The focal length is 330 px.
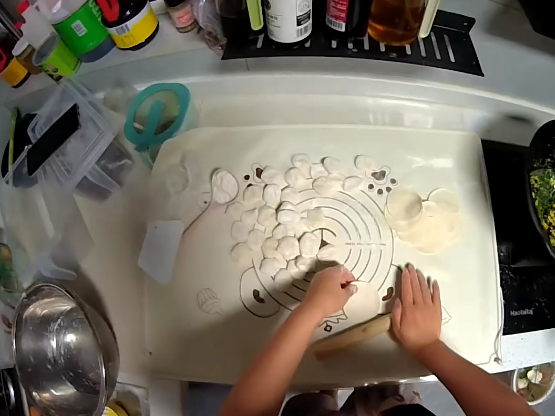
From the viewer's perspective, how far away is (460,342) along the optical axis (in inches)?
19.70

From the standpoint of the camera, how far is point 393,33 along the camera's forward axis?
425mm

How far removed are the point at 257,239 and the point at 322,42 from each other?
35.7 cm

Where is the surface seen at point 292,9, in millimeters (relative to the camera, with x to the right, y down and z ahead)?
(7, -260, 365)

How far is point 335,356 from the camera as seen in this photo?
51.1cm

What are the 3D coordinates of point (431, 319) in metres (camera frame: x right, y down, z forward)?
(0.255, 0.186, 0.476)

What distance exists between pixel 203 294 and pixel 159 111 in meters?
0.370

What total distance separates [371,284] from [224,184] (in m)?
0.327

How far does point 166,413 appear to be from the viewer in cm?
52.2

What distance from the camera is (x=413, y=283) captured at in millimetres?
523

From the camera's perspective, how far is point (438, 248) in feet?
1.808

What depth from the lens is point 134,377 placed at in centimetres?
55.4

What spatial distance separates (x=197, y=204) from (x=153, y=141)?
0.157 m

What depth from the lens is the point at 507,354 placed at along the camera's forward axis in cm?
47.6

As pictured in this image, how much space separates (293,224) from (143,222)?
0.303 metres

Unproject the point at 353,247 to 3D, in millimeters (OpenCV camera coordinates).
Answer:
(140, 72, 580)

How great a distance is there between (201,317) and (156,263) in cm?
13.9

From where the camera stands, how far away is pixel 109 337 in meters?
0.528
